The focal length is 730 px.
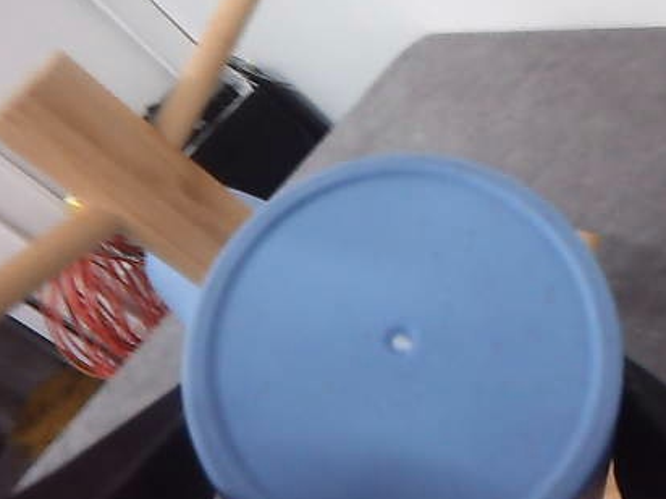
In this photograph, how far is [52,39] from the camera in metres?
1.683

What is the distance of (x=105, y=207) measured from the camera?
7.20 inches

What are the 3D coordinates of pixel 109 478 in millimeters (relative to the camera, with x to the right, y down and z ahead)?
(-28, 29, 98)

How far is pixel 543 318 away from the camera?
0.101 metres

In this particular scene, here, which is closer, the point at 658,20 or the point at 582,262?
the point at 582,262

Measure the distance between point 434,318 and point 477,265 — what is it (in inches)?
0.41

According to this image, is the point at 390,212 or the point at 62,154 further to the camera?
the point at 62,154

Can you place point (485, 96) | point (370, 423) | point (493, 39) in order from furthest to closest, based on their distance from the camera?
point (493, 39) → point (485, 96) → point (370, 423)

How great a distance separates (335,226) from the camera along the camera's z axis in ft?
0.370

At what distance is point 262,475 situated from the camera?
0.098 metres

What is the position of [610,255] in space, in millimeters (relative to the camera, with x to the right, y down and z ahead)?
(188, 5, 482)

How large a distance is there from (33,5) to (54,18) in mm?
46

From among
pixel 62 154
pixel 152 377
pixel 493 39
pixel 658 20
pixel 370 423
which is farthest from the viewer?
pixel 152 377

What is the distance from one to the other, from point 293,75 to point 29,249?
1429 millimetres

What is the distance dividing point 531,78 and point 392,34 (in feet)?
1.232

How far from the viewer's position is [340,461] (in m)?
0.097

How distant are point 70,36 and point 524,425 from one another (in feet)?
5.814

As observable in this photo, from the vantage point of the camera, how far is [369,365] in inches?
4.02

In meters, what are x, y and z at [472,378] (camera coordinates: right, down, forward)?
(0.019, 0.018, 0.099)

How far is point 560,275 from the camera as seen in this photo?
10.3 cm

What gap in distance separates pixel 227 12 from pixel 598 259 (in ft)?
1.221

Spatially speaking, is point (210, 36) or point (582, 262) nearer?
point (582, 262)

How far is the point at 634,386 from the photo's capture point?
0.116 m
